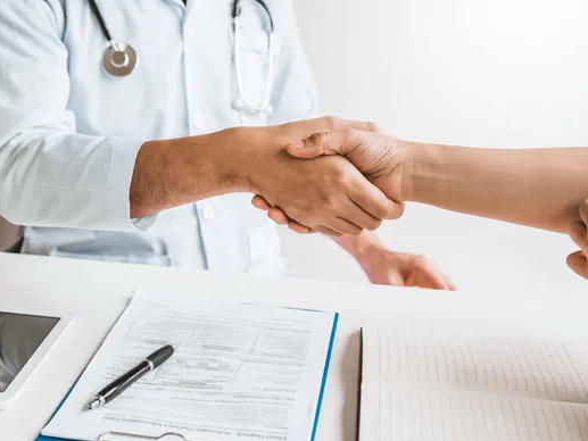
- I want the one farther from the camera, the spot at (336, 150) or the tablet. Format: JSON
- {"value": "spot at (336, 150)"}
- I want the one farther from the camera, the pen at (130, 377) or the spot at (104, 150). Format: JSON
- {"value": "spot at (104, 150)"}
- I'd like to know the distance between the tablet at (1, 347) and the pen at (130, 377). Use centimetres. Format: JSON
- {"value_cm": 14}
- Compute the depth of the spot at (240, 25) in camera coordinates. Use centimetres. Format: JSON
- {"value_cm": 146}
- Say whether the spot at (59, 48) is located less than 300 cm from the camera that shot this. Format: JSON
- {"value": true}
